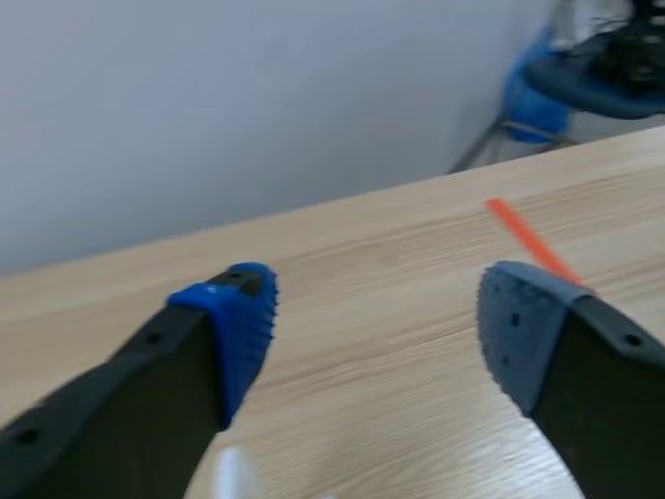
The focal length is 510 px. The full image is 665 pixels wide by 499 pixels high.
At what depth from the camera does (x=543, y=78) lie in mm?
1498

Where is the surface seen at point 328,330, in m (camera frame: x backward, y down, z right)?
(-0.419, 0.066, -0.003)

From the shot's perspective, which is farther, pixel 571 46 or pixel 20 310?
pixel 571 46

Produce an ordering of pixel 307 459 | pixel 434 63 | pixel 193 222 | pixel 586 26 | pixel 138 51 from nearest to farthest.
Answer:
pixel 307 459
pixel 138 51
pixel 193 222
pixel 434 63
pixel 586 26

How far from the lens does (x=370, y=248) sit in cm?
49.4

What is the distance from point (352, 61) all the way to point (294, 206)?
1.057 ft

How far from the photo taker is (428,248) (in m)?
0.488

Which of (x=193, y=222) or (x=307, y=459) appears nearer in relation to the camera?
(x=307, y=459)

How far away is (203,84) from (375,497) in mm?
650

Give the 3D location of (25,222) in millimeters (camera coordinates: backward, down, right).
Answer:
(-623, -33, -374)

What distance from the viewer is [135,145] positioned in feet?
2.345

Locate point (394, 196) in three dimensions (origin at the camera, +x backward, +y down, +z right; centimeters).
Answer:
(-55.6, -5.7, 6.7)

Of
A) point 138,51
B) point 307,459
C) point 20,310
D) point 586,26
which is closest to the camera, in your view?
point 307,459

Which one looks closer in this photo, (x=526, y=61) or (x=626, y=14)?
(x=526, y=61)

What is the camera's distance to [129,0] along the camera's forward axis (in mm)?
630

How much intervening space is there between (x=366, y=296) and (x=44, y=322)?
0.284 meters

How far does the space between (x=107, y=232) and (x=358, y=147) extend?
0.653 meters

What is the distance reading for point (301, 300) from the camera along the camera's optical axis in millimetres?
448

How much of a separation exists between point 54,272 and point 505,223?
17.63 inches

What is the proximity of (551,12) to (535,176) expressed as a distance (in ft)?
5.507

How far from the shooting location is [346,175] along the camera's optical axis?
1.221 m

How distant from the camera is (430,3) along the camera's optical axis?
4.034ft

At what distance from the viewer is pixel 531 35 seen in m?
1.860
